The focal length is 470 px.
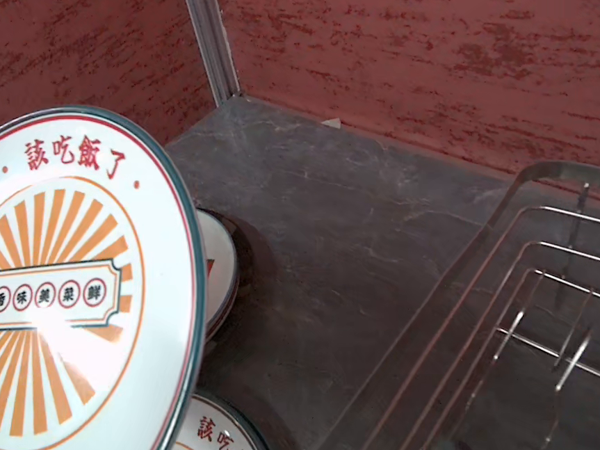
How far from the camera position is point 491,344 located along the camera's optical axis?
0.411 m

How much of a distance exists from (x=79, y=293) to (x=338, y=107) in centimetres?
55.2

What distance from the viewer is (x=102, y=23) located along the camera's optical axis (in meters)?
0.618

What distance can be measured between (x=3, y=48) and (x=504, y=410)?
24.93 inches

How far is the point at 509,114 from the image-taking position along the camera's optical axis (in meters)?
0.525

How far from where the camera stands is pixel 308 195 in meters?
0.568

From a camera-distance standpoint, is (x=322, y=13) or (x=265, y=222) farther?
(x=322, y=13)

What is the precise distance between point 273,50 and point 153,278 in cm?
59.1

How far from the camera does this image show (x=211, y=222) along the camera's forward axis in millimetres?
498

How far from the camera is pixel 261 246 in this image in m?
0.521

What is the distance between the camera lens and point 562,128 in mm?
501

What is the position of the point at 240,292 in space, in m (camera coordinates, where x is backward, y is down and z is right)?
(-0.446, 0.059, -0.059)

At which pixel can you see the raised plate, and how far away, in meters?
[51,396], 0.171 meters

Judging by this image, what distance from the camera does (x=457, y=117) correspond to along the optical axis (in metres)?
0.565

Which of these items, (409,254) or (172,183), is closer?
(172,183)

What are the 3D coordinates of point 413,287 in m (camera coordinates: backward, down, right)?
(-0.457, 0.051, 0.094)

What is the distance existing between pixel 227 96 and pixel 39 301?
665 millimetres

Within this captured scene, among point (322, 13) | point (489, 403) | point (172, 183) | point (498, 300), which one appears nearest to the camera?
point (172, 183)
